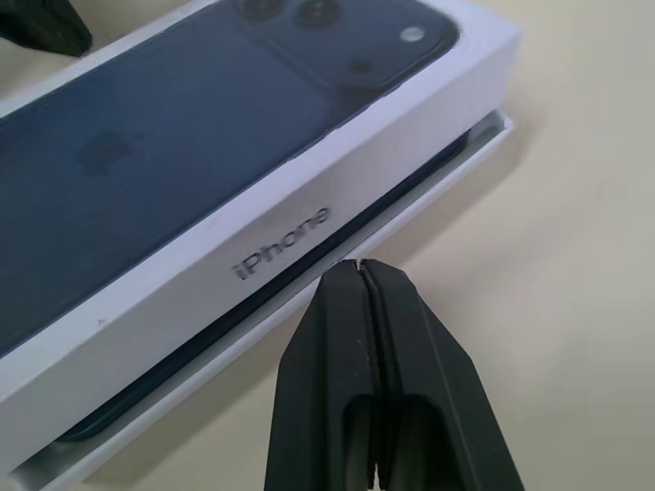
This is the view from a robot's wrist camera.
Prompt: Which is at a greater distance from the camera, the spot at pixel (444, 365) or the box at (450, 168)?
Response: Depth comparison of the spot at pixel (444, 365) and the box at (450, 168): the farther is the box at (450, 168).

Prompt: What is the distance between the camera and the spot at pixel (472, 293)? I need it in cm. A rough figure will do.
Response: The estimated depth of the spot at pixel (472, 293) from the camera is 12 cm.

Prompt: Say the depth of the spot at pixel (379, 417). I need it in cm. A rough figure will do.
Response: Seen from the camera, the spot at pixel (379, 417) lies at a depth of 6 cm.

Prompt: What depth would a depth sensor at the camera report for the spot at pixel (469, 391)? I need it in cm. A rough figure will do.
Response: The z-distance from the camera to the spot at pixel (469, 391) is 6 cm.

Prompt: Quick one: the spot at pixel (388, 274) nearer the lens than the spot at pixel (496, 317)?
Response: yes

Prompt: How far is the box at (450, 168) located from the spot at pixel (472, 293)? I need it in cm. A rough figure will do.
Response: In the real scene, the box at (450, 168) and the spot at pixel (472, 293) are separated by 4 cm, point to point.

Prompt: the depth at the spot at pixel (385, 181)? I need it in cm. A rough figure will do.
Response: Seen from the camera, the spot at pixel (385, 181) lies at a depth of 11 cm.

Prompt: Straight-line distance, the spot at pixel (379, 417) to the spot at pixel (388, 274)? I need it in cm. A rough figure will do.
Response: The spot at pixel (379, 417) and the spot at pixel (388, 274) sit about 3 cm from each other.

